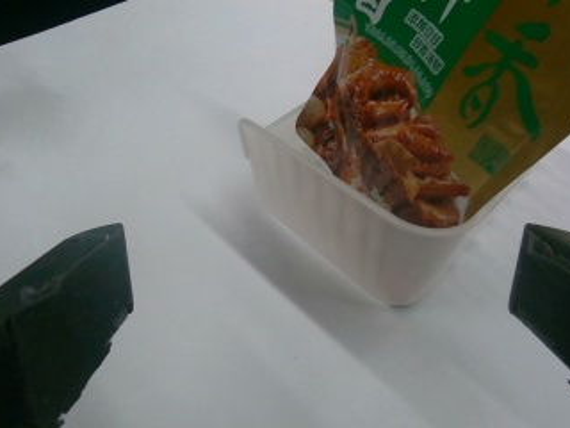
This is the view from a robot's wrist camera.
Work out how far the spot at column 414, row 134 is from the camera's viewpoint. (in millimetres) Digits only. 191
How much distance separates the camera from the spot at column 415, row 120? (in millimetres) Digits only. 190
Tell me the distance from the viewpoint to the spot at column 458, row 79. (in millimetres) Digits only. 164
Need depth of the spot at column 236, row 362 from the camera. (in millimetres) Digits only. 217
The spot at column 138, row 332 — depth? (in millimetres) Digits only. 230
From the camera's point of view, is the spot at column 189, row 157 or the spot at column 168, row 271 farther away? spot at column 189, row 157
